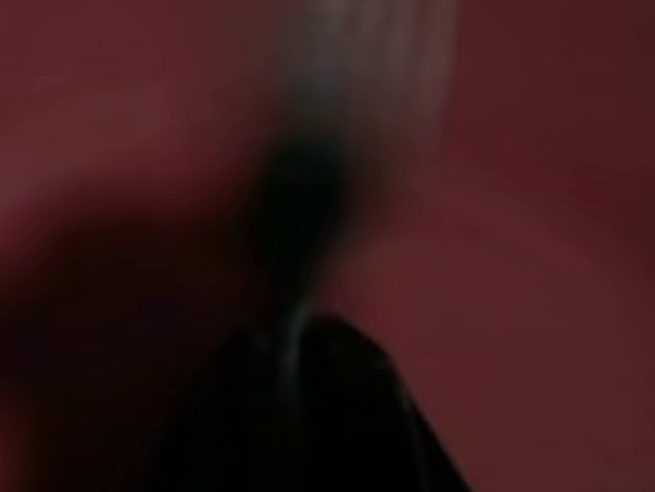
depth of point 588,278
It's 0.122 metres away.
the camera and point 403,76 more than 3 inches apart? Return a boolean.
True
